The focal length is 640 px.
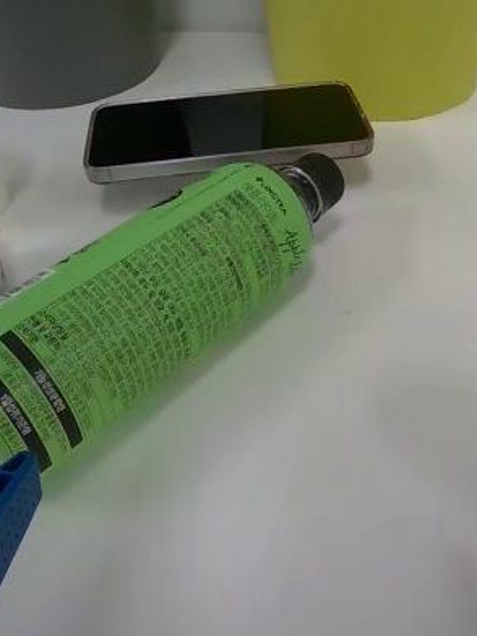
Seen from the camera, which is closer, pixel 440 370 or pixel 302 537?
pixel 302 537

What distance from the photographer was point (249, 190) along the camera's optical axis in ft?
0.883

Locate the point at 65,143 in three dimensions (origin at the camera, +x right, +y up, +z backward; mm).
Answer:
(-121, 123, -446)

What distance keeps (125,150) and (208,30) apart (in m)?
0.299

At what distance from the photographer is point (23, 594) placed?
217mm

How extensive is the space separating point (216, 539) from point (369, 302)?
135 mm

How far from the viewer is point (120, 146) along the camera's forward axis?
1.167 feet

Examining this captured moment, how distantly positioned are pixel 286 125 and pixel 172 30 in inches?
11.94

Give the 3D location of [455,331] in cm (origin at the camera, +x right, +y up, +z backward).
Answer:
(9.8, -0.6, -28.5)

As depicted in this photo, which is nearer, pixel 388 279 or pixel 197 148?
pixel 388 279

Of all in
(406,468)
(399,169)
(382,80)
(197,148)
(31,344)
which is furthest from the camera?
(382,80)

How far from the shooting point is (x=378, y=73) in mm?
410

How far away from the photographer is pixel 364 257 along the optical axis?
1.078 feet

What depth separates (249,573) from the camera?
0.706 ft

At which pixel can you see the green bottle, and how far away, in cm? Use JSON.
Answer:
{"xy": [132, 312], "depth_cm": 23.3}

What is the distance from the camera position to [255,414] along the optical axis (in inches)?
10.30

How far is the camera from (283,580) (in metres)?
0.212

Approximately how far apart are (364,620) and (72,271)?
0.153 m
